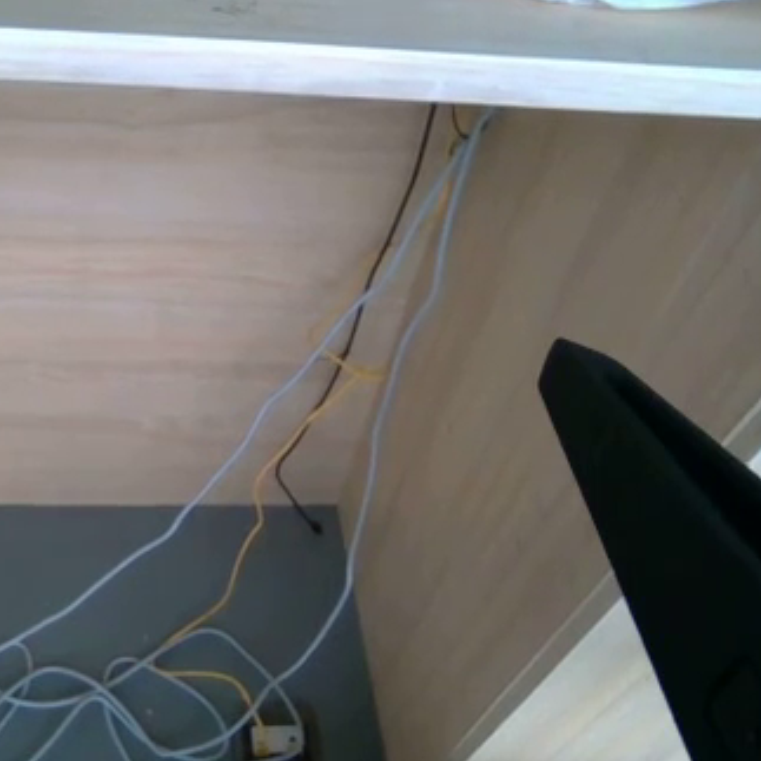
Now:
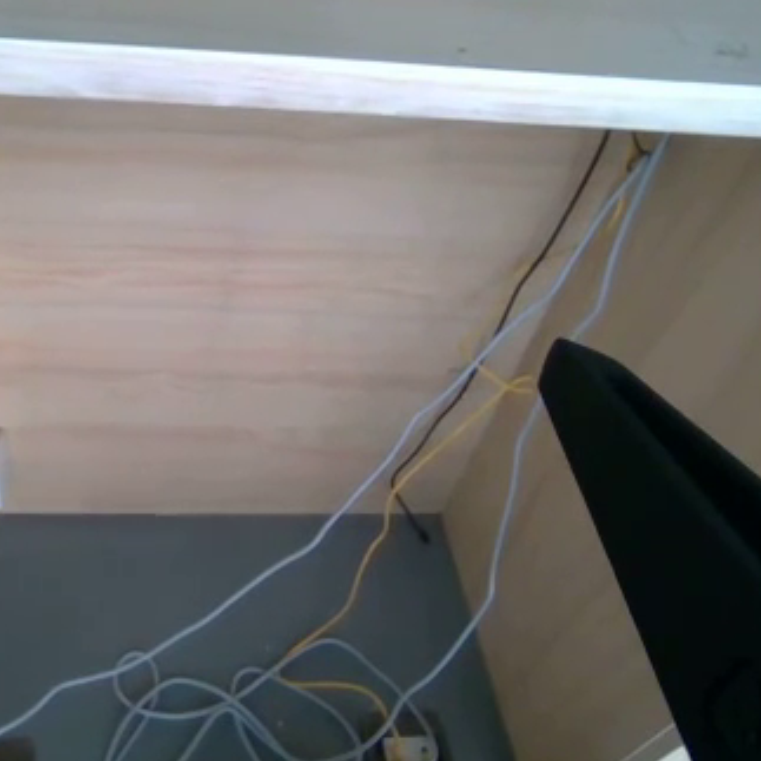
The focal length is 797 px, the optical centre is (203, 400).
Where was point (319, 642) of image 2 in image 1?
[197, 631]
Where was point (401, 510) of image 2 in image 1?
[288, 500]
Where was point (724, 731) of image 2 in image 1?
on the gripper
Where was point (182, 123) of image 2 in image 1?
[5, 110]
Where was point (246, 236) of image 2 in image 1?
[87, 223]
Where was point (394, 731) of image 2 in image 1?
[257, 719]
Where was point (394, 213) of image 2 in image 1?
[233, 199]
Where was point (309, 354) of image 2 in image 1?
[173, 342]
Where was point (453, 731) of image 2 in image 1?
[325, 720]
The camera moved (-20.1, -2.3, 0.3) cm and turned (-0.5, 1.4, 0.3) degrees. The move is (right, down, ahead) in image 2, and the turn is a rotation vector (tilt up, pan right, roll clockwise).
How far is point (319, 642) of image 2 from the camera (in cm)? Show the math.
Match in image 1: (197, 631)
Lens distortion: small
Corrected for the turn = (197, 631) rotated by (0.5, -1.4, -0.3) degrees = (179, 624)
Shift in x = 179 − 319 = -140 px
Pixels from centre = 179 − 203 = -24 px
Depth = (focal length × move right − pixels from centre × move ahead) / shift = (797 × (-20.1) − (-24) × 0.3) / (-140) = (-16019.7 − (-7.2)) / (-140) = -16012.5 / (-140) = 114.4 cm
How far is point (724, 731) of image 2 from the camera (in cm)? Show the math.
Match in image 1: it moves with the camera, so can't triangulate
Depth by eye ≈ 8.9 cm
